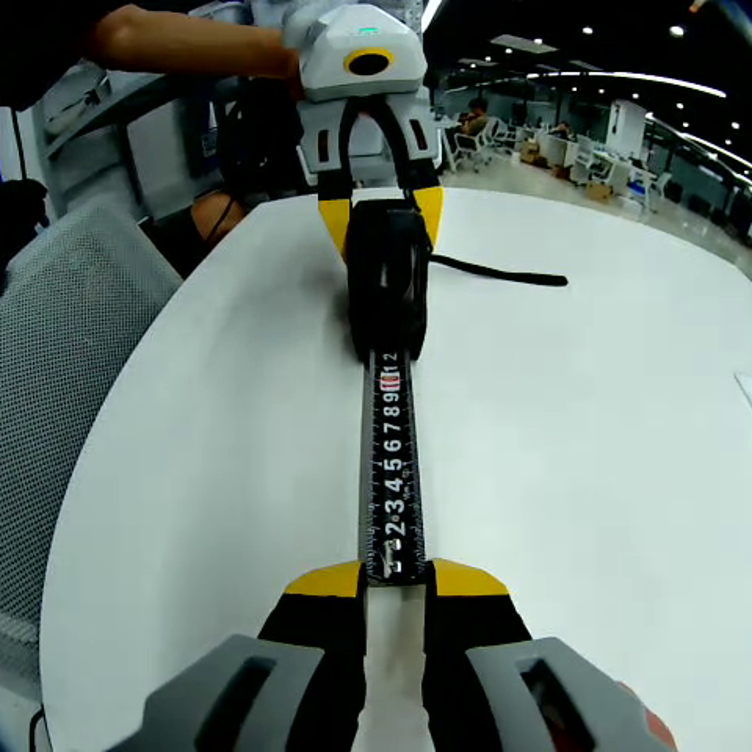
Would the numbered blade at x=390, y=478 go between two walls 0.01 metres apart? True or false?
false
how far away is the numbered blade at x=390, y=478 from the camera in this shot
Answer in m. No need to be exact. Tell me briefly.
0.14 metres or so.
